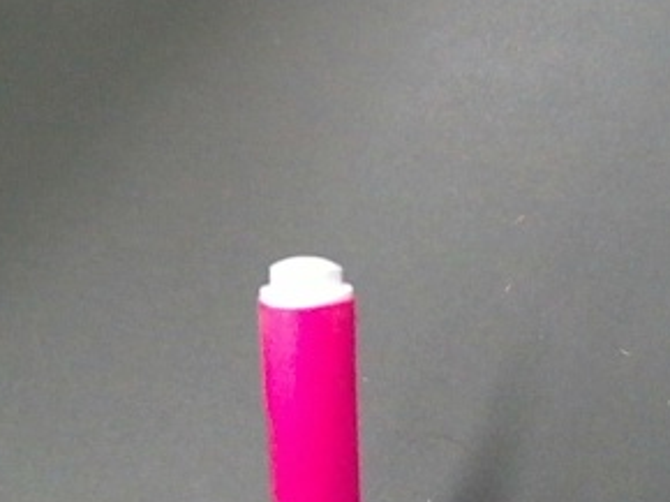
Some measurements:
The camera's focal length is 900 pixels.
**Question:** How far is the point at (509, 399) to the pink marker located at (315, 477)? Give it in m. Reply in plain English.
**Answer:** Straight-line distance, the point at (509, 399) to the pink marker located at (315, 477): 0.147 metres.

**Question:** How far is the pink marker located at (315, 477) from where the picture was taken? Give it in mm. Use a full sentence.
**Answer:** Relative to the camera, the pink marker located at (315, 477) sits at a depth of 148 millimetres.

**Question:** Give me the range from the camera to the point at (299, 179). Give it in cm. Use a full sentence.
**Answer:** From the viewpoint of this photo, the point at (299, 179) is 33.1 centimetres away.

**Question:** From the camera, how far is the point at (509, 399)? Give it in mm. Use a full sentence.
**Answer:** The point at (509, 399) lies at roughly 282 millimetres from the camera.

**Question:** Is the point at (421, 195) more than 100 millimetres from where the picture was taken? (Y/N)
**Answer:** Y

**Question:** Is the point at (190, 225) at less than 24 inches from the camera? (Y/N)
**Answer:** Y

